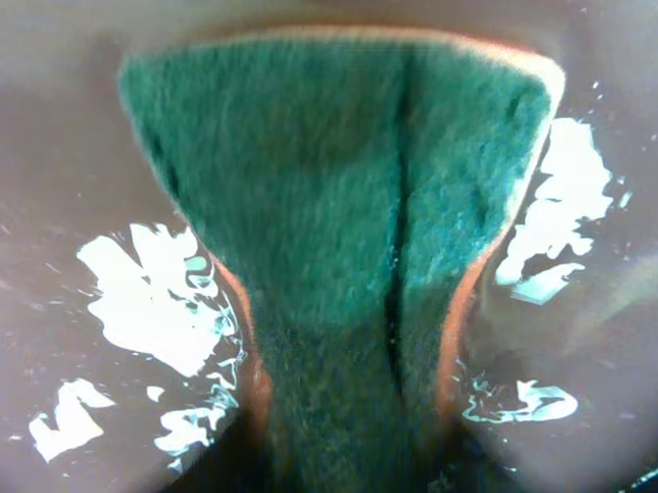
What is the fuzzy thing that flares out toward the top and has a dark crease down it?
A sponge with a scouring side
How far away does the green sponge seen at [346, 178] sit from the point where this was shot?
63 mm
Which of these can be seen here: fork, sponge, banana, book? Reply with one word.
Sponge
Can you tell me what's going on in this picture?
A close-up view shows a green, rough-textured pad with an orange-tan edge, wide at the top and narrower toward the bottom, with a dark crease running down it. Around it is a shiny brownish-grey surface with bright white patches of glare. The lower part of the view is darker and blurry.
